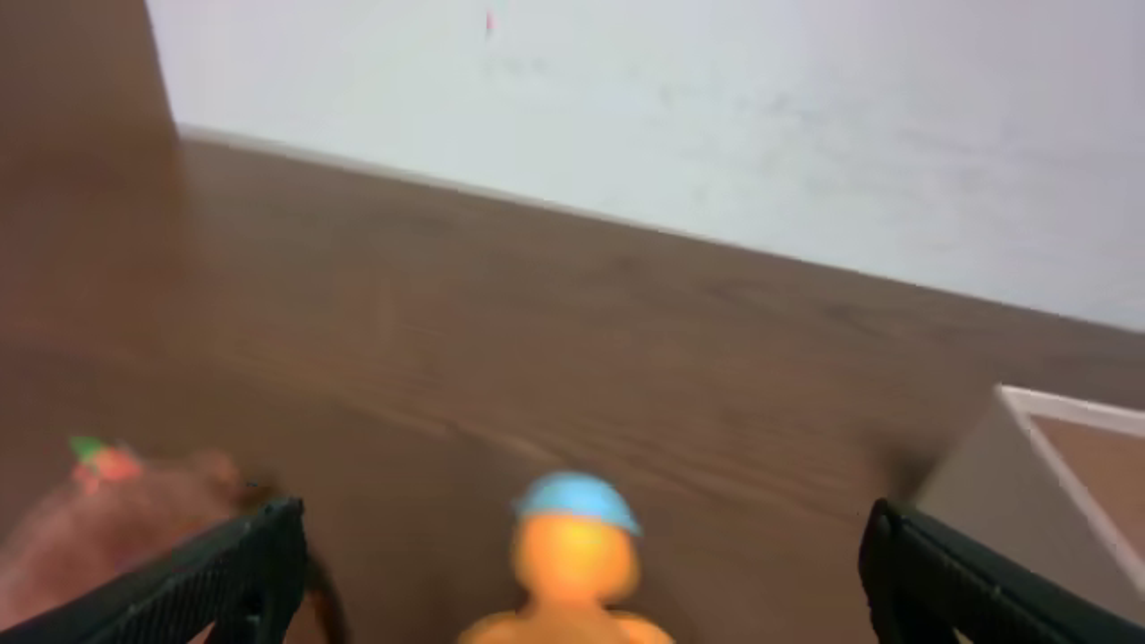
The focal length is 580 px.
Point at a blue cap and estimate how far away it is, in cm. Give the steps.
Location: (566, 492)
Endpoints: (529, 491), (626, 507)
Size in the image = sqrt((626 - 529)^2 + (507 - 491)^2) = 98 px
Actual size: about 4.2 cm
Depth = focal length * actual size / size in the image = 580 * 4.2 / 98 = 24.9 cm
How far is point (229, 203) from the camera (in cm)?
51.5
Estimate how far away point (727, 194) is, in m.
0.569
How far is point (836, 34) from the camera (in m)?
0.481
